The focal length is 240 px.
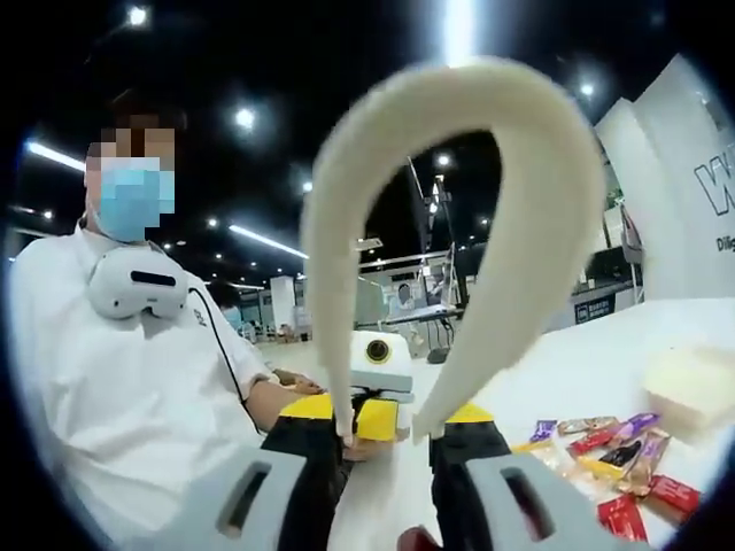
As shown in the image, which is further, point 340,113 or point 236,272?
point 236,272

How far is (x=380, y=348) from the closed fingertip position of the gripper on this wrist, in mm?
117

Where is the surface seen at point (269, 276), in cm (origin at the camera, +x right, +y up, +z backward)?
(-264.8, 29.2, -530.3)

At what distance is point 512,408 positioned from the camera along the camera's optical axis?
0.287m

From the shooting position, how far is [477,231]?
4.632 meters

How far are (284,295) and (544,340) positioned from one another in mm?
5478

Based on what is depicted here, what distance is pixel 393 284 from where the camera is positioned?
4874 millimetres

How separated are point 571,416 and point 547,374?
0.555 ft

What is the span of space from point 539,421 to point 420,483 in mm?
161

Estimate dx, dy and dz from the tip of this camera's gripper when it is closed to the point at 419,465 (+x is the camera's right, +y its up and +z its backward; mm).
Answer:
(31, -138, -82)

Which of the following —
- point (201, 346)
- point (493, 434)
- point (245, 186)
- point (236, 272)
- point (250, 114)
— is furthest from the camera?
point (236, 272)

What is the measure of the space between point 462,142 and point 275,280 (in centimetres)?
475.4

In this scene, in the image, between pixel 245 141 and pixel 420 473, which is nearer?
pixel 420 473

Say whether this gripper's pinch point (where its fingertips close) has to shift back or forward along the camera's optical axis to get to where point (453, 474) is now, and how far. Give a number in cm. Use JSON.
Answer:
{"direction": "back", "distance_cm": 7.3}

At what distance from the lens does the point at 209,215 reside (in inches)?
121.39

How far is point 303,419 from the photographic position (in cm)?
7.9

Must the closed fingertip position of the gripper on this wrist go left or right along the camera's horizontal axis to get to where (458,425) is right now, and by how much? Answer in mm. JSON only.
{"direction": "right", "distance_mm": 19}

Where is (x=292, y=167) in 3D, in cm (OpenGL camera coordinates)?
(-112.7, 154.3, -264.6)

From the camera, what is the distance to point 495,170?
10.149ft

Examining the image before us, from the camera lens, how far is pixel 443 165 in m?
2.976

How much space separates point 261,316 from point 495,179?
5620 millimetres

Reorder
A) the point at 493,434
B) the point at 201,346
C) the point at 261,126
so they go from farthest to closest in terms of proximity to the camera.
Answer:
1. the point at 261,126
2. the point at 201,346
3. the point at 493,434

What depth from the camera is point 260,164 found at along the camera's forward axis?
2433 mm

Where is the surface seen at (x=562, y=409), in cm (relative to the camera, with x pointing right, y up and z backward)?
(24.7, -16.5, -23.0)

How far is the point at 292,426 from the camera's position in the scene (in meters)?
0.074

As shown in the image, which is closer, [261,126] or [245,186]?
[261,126]

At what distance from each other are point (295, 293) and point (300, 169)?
130.09 inches
